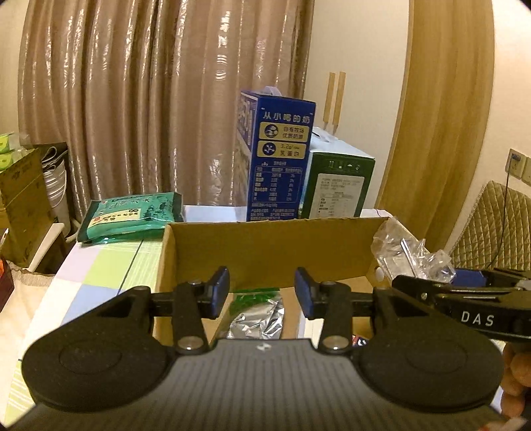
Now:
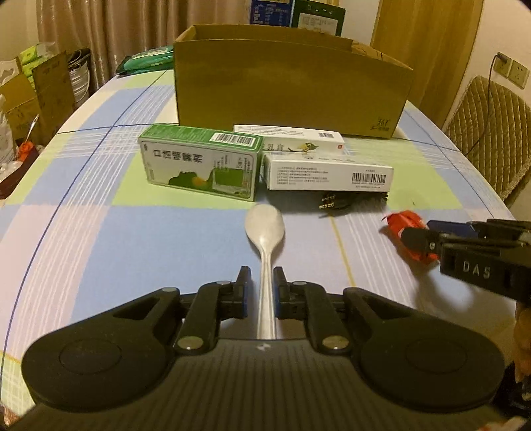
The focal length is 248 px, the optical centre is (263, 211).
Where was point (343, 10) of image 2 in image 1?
[373, 161]
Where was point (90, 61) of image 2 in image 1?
[68, 159]
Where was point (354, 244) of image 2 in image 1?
out of view
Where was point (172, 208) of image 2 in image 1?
out of view
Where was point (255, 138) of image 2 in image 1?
out of view
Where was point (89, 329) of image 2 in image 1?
on the gripper
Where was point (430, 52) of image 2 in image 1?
[443, 168]
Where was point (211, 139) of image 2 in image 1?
out of view
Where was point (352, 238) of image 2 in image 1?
out of view
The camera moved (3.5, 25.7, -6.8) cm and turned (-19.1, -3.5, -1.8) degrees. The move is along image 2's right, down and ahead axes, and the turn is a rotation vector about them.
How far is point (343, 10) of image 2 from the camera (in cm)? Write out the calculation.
In image 1: (373, 161)
Lens distortion: too large to triangulate
Estimated depth ≈ 40.5 cm
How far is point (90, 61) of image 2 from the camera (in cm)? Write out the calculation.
In image 1: (68, 159)
Lens distortion: too large to triangulate
Estimated depth ≈ 102.5 cm
